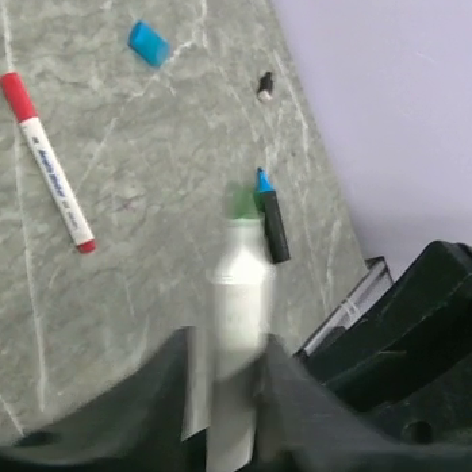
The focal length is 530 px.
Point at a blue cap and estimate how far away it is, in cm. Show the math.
Position in the image: (145, 41)
Edge pixels: (133, 30), (166, 60)
Size in pixels = sqrt((166 - 133)^2 + (60 - 30)^2) = 45 px
Actual size: about 3.5 cm
Depth = focal length * actual size / size in pixels = 530 * 3.5 / 45 = 41.2 cm
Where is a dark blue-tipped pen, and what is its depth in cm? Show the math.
Position in the image: (268, 203)
Edge pixels: (260, 167), (281, 261)
Size in pixels = sqrt((281 - 260)^2 + (261 - 167)^2) = 96 px
Actual size: about 9.8 cm
Depth = focal length * actual size / size in pixels = 530 * 9.8 / 96 = 54.1 cm
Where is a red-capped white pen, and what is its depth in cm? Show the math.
Position in the image: (15, 93)
Edge pixels: (7, 73), (89, 252)
Size in pixels = sqrt((89 - 7)^2 + (252 - 73)^2) = 197 px
Actual size: about 12.3 cm
Depth = focal length * actual size / size in pixels = 530 * 12.3 / 197 = 33.1 cm
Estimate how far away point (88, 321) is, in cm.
35.5
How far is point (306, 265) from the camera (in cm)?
59.7
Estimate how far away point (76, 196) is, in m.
0.367
